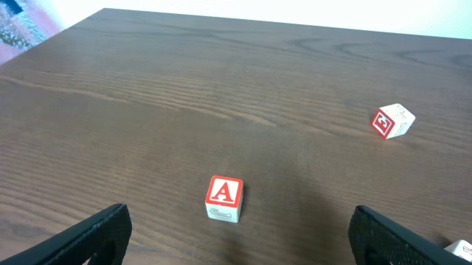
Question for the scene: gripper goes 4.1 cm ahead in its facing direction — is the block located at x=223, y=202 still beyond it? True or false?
True.

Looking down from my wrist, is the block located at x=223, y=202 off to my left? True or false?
True.

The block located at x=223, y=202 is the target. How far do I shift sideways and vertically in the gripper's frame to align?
1.2 cm left, 7.6 cm down.

